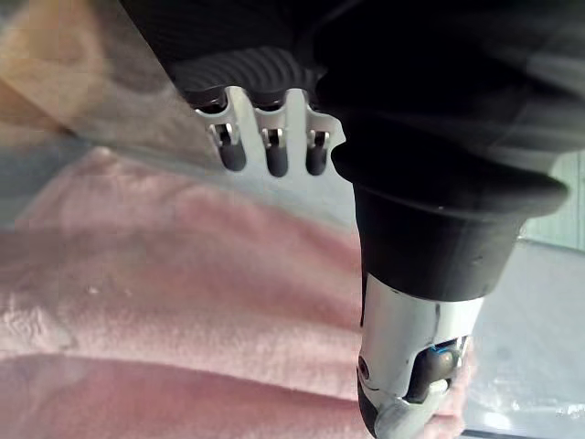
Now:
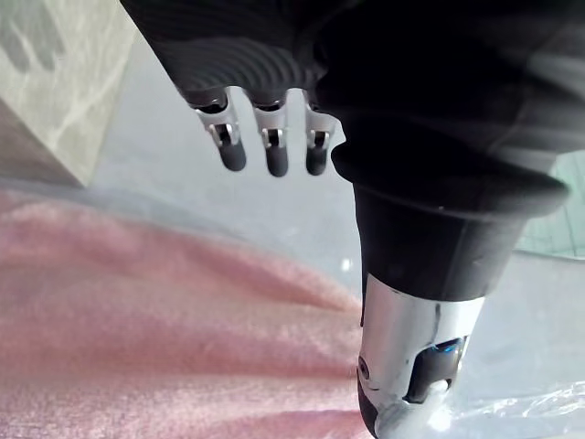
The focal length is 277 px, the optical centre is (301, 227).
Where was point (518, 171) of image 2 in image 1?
on the gripper
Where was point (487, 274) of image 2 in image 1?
on the gripper
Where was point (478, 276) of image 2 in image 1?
on the gripper
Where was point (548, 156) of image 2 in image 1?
on the gripper
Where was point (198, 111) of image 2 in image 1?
on the gripper
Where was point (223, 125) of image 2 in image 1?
on the gripper
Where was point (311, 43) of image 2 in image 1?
on the gripper
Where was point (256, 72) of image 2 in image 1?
on the gripper
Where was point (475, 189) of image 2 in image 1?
on the gripper
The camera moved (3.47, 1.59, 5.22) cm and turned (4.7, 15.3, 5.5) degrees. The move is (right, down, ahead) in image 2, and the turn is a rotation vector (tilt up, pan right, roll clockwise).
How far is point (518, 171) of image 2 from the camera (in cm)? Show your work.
In image 1: it moves with the camera, so can't triangulate
Depth by eye ≈ 4.9 cm
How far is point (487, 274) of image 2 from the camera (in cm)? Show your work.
In image 1: it moves with the camera, so can't triangulate
Depth by eye ≈ 6.4 cm
